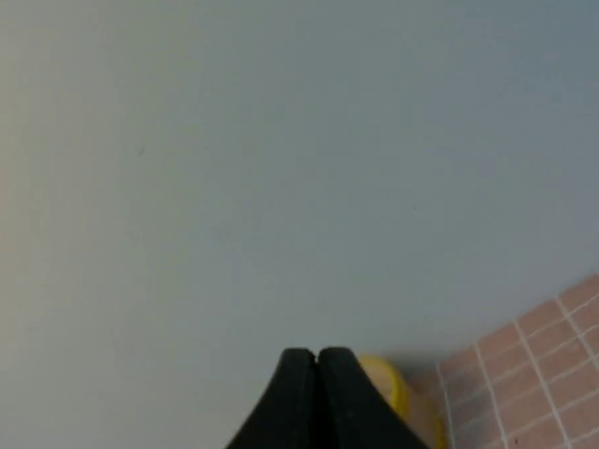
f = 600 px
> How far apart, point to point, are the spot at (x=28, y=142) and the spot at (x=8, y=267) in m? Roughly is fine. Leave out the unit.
0.15
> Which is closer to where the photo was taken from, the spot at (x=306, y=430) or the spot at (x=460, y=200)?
spot at (x=306, y=430)
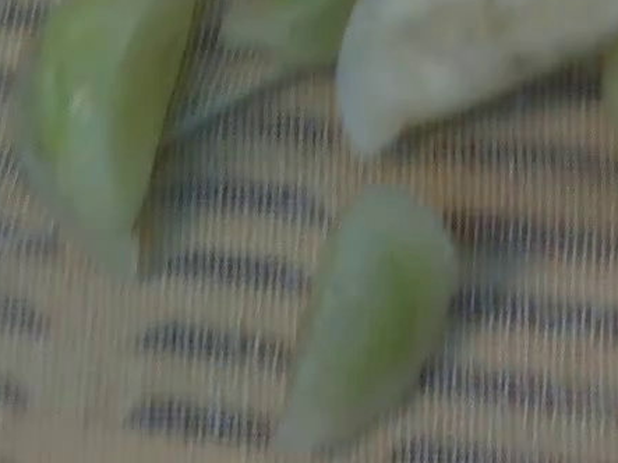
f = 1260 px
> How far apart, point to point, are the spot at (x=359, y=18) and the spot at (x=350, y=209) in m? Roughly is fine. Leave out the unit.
0.03
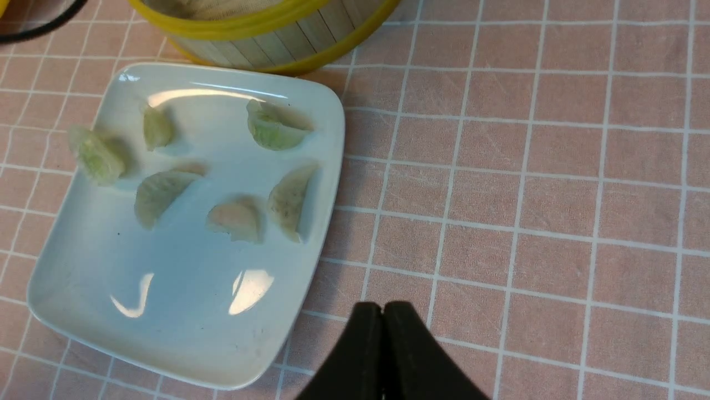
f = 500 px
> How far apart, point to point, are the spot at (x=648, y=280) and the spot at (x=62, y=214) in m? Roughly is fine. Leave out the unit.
0.45
